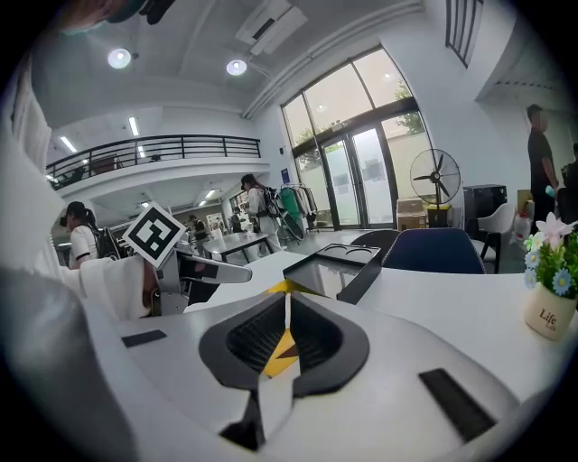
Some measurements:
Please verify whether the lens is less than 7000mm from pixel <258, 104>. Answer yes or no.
yes
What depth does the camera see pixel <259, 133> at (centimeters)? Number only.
450.1
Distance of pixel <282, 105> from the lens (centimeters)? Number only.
384.7
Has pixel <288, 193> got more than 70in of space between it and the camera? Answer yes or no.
yes
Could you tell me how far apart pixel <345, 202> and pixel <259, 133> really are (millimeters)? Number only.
4028
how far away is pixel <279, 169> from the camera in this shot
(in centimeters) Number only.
427.8
